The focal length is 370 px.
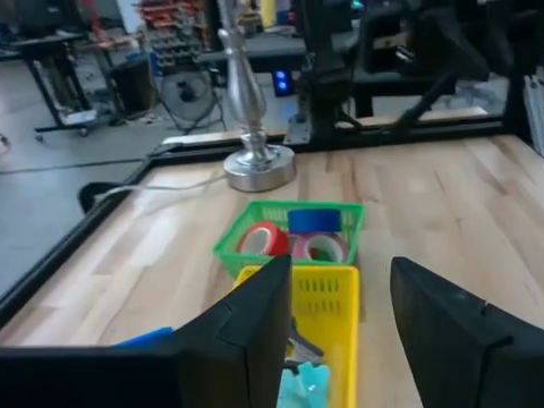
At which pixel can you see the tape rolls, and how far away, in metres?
(314, 221), 0.395 metres

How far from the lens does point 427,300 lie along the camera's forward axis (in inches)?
2.97

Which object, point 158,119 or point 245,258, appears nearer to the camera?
point 245,258

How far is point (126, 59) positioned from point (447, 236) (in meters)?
3.796

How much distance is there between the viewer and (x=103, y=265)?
1.691 feet

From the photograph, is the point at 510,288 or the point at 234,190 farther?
the point at 234,190

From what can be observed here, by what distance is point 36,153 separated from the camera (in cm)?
339.6

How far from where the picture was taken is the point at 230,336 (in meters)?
0.063

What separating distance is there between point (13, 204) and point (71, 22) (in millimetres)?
1958

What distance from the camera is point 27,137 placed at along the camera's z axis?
3784 millimetres

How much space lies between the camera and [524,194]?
1.598 feet

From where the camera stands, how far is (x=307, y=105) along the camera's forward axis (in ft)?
2.268

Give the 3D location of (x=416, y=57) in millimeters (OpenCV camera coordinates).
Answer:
(137, -139, 335)

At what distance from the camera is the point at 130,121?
12.333 feet

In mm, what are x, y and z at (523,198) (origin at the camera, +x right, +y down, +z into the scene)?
(352, -7, 480)

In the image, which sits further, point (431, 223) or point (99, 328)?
point (431, 223)

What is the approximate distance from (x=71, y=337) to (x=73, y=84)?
3902mm

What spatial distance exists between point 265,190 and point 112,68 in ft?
11.217
